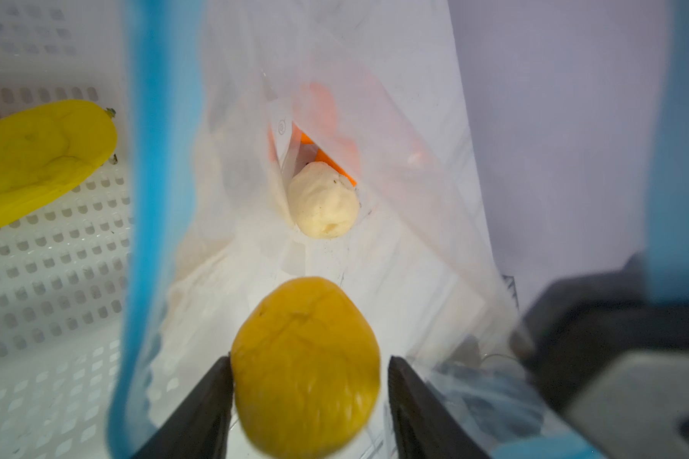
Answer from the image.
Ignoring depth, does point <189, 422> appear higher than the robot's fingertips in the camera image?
No.
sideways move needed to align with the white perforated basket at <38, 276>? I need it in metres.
0.204 metres to the left.
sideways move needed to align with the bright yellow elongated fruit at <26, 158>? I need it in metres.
0.168 metres to the left.
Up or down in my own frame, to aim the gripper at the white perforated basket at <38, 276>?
For pointing at the white perforated basket at <38, 276>, the required vertical shift in gripper coordinates is down.
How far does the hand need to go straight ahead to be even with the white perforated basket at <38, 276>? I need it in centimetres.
9.8 centimetres forward.
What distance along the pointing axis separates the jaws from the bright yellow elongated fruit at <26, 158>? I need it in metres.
The bright yellow elongated fruit at <26, 158> is 0.093 metres ahead.
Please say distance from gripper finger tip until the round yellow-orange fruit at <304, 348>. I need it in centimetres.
Approximately 1.9 centimetres.
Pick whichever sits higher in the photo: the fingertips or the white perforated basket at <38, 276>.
In the photo, the white perforated basket at <38, 276> appears higher than the fingertips.
